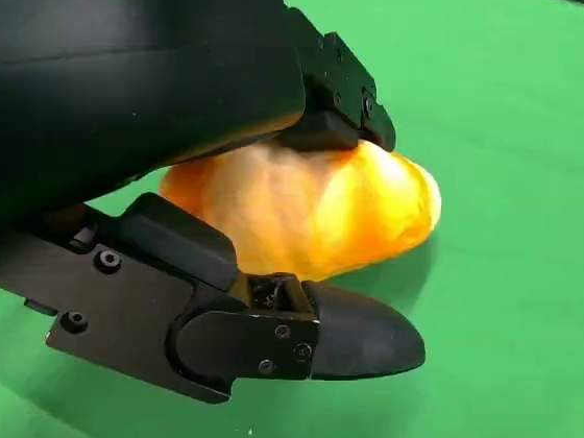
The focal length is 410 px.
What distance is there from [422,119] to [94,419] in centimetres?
20.6

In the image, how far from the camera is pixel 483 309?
0.488 ft

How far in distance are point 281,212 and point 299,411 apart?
63 mm

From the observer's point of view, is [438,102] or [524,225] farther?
[438,102]

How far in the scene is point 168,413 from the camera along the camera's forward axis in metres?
0.127

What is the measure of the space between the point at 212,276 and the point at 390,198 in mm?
66

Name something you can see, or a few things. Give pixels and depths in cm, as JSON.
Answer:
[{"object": "roll", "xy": [308, 211], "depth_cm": 12.1}]

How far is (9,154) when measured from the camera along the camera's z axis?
5.4 centimetres

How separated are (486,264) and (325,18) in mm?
235

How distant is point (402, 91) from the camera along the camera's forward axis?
0.812 ft

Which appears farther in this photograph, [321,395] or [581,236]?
[581,236]

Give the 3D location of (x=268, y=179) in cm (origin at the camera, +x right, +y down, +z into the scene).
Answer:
(-0.7, -1.1, 11.9)

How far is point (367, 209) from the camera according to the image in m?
0.125

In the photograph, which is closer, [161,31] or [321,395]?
[161,31]

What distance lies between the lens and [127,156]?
6.3 centimetres

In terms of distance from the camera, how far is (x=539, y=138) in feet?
0.710

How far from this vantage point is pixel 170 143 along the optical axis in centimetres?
6.6

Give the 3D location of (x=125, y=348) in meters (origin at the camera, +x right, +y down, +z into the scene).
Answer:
(-0.031, 0.024, 0.077)
